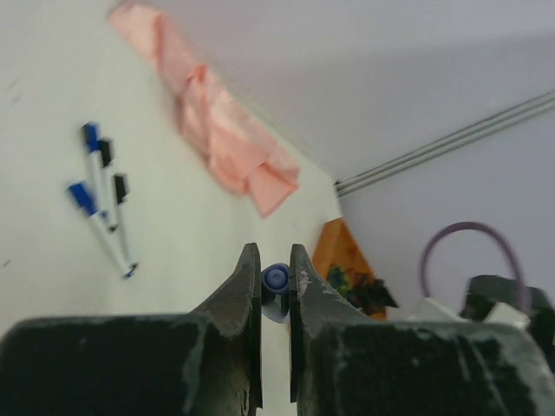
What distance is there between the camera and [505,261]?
766 mm

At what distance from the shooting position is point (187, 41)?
560 millimetres

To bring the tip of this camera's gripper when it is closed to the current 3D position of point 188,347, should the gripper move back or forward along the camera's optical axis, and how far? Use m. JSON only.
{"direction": "back", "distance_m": 0.113}

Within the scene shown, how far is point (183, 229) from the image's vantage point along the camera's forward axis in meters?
0.428

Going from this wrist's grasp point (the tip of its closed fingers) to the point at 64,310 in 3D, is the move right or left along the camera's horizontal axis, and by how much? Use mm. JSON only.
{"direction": "left", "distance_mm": 179}

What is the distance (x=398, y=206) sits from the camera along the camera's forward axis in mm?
948

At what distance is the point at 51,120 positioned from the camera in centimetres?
33.0

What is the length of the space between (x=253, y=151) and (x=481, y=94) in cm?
57.0

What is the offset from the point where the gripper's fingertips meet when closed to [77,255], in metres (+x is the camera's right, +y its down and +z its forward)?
(-0.184, 0.024, 0.155)

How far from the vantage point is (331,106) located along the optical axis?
0.748 m

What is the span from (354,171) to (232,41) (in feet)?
1.815

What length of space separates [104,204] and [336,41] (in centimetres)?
48.0

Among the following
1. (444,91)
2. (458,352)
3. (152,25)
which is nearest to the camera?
(458,352)

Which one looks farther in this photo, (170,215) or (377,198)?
(377,198)

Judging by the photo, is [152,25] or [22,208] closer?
[22,208]

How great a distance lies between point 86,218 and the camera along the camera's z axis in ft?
1.060

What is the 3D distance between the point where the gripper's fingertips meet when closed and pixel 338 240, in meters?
0.672

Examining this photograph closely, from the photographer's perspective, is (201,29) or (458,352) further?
(201,29)

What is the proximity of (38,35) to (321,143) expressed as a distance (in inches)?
24.53

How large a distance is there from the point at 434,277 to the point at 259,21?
2.292 feet

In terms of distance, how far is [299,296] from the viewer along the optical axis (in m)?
0.089

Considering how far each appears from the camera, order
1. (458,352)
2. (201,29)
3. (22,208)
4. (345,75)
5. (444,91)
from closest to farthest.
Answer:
1. (458,352)
2. (22,208)
3. (201,29)
4. (345,75)
5. (444,91)

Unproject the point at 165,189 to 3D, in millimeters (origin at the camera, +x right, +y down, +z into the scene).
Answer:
(-148, -23, 426)

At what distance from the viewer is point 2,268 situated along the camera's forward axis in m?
0.253

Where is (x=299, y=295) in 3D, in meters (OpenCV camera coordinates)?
(0.004, 0.024, 0.090)

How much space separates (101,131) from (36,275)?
0.573 feet

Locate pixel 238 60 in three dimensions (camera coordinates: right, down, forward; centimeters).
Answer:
(-8.1, -26.7, 61.0)
